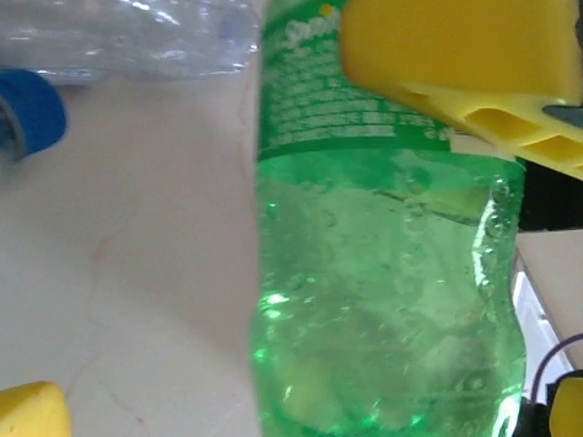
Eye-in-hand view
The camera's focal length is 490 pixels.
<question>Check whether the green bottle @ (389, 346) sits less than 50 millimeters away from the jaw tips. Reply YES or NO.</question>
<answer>YES</answer>
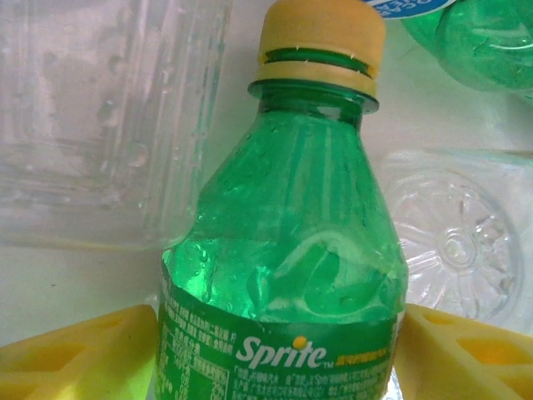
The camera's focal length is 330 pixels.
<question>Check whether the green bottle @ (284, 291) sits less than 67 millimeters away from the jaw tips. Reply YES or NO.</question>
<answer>YES</answer>
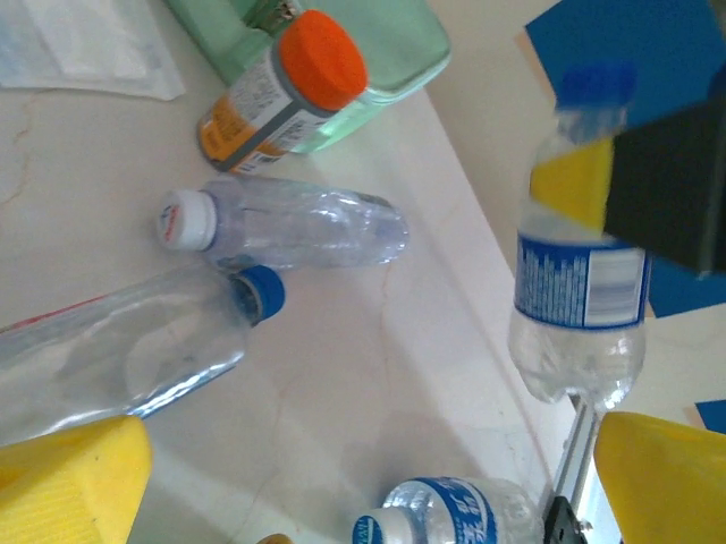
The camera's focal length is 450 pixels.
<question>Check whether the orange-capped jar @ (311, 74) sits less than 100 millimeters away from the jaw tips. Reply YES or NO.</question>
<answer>NO</answer>
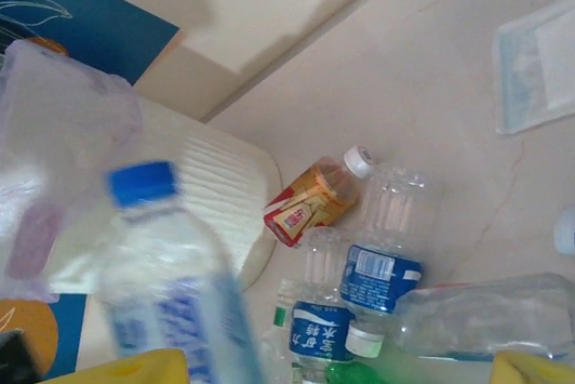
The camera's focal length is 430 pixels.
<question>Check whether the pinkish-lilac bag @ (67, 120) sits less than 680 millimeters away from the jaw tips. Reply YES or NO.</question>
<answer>YES</answer>
